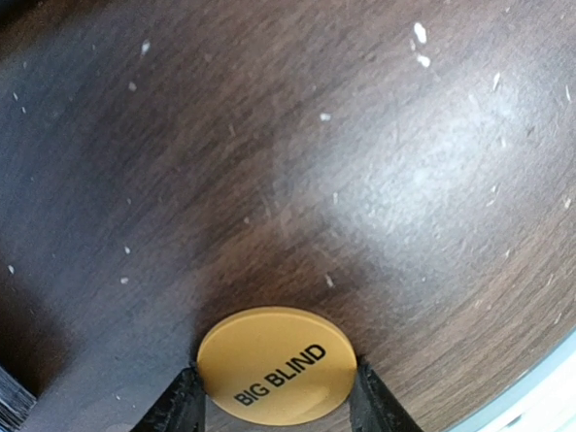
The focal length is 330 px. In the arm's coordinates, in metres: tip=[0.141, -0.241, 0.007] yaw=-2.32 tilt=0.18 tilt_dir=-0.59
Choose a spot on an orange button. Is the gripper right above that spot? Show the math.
Orange button: at (277, 367)
Spot straight below the gripper: (277, 384)
Error right in the picture ≈ 0.000 m
Error up in the picture ≈ 0.011 m
Picture right, in the arm's axes = (cos(yaw), sin(yaw)) = (cos(-2.32), sin(-2.32)) = (-0.681, -0.732)
Picture up, in the arm's axes = (-sin(yaw), cos(yaw)) = (0.732, -0.681)
Move = error right · picture right + error up · picture up = 0.000 · (-0.681, -0.732) + 0.011 · (0.732, -0.681) = (0.008, -0.007) m
Goal = tip + move = (0.141, -0.241) + (0.008, -0.007) = (0.149, -0.248) m
Length of the move = √(0.008² + (-0.007)²) = 0.011 m
Lined up (within 0.02 m)? 0.011 < 0.02, so yes
